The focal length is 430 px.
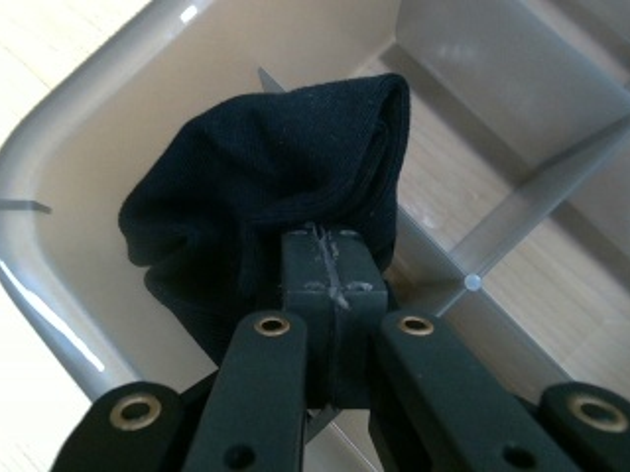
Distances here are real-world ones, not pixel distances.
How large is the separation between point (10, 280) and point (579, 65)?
135 millimetres

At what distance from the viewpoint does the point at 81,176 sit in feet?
0.27

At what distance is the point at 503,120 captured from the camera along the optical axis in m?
0.15

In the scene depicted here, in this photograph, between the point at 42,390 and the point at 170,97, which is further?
the point at 42,390

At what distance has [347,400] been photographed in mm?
83

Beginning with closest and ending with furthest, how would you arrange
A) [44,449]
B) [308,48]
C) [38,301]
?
[38,301] → [308,48] → [44,449]

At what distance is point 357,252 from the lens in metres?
0.09

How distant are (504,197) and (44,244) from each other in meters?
0.14

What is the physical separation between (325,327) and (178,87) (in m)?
0.06

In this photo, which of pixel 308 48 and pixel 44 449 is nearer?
pixel 308 48

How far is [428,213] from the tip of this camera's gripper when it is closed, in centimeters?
5.9

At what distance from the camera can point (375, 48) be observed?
158 millimetres

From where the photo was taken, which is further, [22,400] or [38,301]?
[22,400]

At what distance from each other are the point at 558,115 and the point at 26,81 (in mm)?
189

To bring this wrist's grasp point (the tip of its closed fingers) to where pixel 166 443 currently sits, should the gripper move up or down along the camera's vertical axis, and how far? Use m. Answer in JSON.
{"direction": "down", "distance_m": 0.018}

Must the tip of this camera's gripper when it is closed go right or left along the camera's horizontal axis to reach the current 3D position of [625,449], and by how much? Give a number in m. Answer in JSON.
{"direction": "right", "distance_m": 0.035}

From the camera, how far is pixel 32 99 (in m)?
0.16

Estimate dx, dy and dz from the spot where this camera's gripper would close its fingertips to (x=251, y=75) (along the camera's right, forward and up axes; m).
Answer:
(-0.015, -0.015, 0.043)

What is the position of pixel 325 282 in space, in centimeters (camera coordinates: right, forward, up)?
(0.2, 7.8, -0.8)

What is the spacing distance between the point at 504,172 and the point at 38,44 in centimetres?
18.6

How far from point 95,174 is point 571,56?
116mm

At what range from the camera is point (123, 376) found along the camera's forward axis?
0.222ft

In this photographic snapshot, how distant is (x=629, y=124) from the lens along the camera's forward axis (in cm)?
11.0

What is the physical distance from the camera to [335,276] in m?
0.08

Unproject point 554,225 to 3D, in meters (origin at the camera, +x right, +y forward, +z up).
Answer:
(0.082, 0.154, 0.004)

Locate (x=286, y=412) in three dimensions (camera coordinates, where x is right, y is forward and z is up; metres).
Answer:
(-0.004, 0.053, -0.022)

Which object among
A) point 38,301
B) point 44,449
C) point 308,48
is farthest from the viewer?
point 44,449
